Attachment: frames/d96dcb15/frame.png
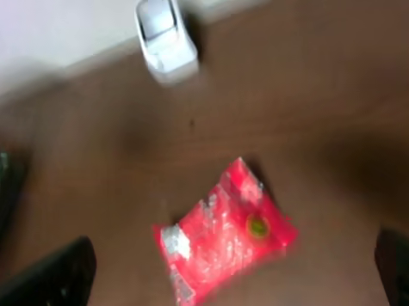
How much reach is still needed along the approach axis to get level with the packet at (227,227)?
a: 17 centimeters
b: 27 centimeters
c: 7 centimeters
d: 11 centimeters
a
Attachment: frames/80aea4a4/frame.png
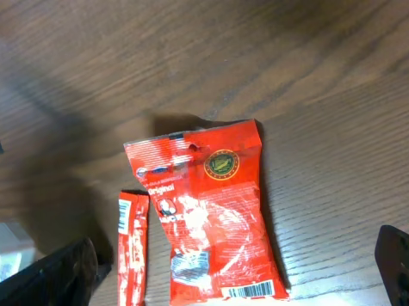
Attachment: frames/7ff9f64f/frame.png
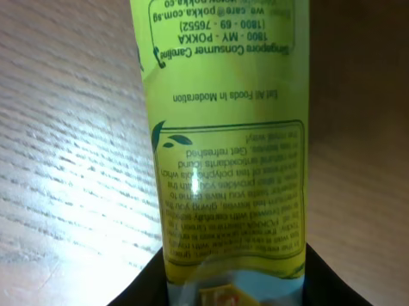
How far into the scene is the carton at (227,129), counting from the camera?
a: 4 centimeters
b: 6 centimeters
b
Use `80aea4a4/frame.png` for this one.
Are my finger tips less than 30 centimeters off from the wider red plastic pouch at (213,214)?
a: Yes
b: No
a
